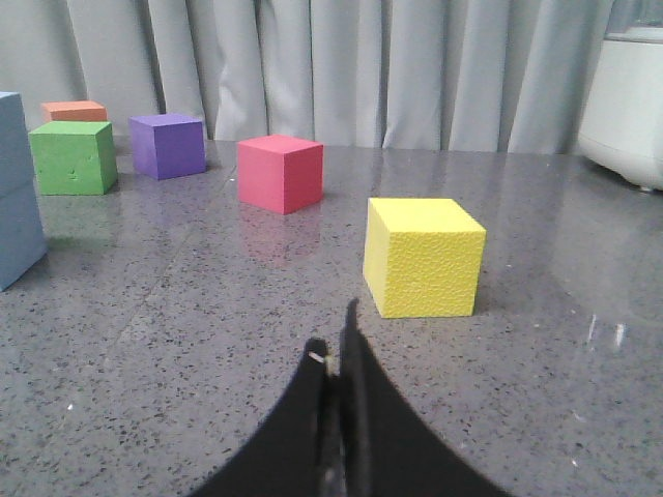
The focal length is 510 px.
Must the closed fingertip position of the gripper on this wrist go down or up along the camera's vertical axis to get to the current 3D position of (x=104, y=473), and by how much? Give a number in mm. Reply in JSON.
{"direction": "down", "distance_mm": 63}

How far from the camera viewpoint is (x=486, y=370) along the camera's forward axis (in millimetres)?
277

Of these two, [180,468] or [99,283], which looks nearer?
[180,468]

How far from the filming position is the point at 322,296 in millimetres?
343

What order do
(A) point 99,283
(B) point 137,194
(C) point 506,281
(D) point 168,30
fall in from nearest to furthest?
1. (A) point 99,283
2. (C) point 506,281
3. (B) point 137,194
4. (D) point 168,30

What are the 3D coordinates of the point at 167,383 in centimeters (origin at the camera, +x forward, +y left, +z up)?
(25.6, 8.0, -7.4)

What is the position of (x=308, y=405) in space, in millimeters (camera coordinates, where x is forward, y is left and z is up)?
(84, 3, -28)

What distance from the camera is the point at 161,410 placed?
0.239 m

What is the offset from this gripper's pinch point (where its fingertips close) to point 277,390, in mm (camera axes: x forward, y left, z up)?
(137, 28, -45)

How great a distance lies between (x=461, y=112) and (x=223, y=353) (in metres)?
0.580

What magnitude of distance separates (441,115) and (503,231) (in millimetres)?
335

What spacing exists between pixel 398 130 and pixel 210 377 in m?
0.568

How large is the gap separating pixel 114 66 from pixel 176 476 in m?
0.656

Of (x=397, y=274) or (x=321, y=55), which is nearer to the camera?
(x=397, y=274)

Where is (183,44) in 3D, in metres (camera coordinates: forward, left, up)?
(0.712, 0.200, 0.267)

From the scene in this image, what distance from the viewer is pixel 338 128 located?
0.763 meters

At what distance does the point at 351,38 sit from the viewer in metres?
0.714

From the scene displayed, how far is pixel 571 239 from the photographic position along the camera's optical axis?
456 millimetres

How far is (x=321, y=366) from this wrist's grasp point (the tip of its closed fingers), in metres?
0.021

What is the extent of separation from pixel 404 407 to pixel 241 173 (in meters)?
0.437

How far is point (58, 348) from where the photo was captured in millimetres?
280

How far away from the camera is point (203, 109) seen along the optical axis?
0.761m

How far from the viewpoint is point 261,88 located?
29.18 inches

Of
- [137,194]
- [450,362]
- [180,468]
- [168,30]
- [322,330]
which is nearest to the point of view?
[180,468]

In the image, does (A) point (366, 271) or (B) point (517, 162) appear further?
(B) point (517, 162)

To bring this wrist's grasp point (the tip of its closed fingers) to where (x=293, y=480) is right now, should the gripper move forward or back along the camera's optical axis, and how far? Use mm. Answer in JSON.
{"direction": "back", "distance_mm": 53}
